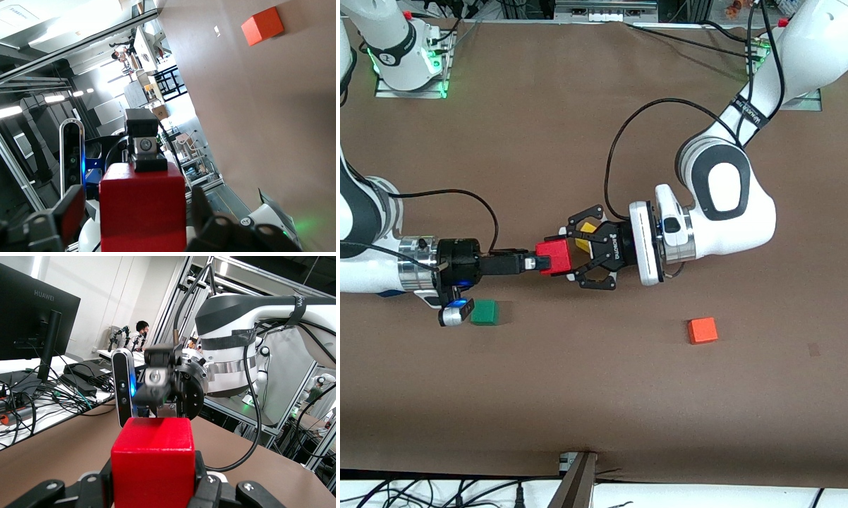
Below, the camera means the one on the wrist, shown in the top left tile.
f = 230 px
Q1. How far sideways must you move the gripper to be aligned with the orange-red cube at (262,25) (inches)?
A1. Best guess: 8.7 in right.

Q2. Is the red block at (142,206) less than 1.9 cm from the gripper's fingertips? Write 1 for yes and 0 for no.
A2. 1

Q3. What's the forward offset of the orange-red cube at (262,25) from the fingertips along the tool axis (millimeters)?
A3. That'd be 284 mm.

